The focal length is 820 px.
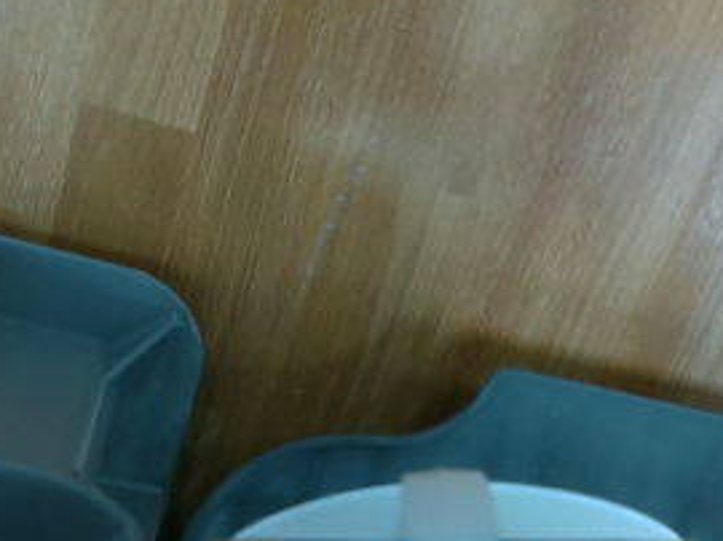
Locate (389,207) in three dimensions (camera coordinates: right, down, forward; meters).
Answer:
(0.007, -0.017, 0.215)

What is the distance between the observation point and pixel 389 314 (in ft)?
0.736

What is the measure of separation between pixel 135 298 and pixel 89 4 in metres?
0.069

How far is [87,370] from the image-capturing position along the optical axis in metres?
0.186

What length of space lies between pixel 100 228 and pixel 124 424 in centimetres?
5.0

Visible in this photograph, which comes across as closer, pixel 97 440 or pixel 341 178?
pixel 97 440

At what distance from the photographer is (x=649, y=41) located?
0.685 feet

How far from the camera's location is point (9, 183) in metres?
0.202

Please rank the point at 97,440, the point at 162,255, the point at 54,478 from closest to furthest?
the point at 54,478 → the point at 97,440 → the point at 162,255

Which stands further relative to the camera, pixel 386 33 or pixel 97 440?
pixel 386 33

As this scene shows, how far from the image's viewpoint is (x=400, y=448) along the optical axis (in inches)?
8.05

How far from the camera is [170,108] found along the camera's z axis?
20.1 centimetres

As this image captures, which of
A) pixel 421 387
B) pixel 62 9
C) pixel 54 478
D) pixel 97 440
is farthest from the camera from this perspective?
pixel 421 387

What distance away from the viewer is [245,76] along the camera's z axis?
201 mm

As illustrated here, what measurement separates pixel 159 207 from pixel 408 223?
6.4cm

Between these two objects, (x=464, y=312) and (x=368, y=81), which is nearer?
(x=368, y=81)

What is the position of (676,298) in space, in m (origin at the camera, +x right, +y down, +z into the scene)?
(0.090, 0.008, 0.232)

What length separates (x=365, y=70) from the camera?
20.3cm

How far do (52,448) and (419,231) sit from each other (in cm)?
10.6

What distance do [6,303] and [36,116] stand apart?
4.5 cm

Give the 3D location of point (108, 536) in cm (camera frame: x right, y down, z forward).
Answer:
(-3.6, 3.8, 12.0)

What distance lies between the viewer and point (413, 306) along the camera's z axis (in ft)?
0.736

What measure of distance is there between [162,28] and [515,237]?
0.104 meters
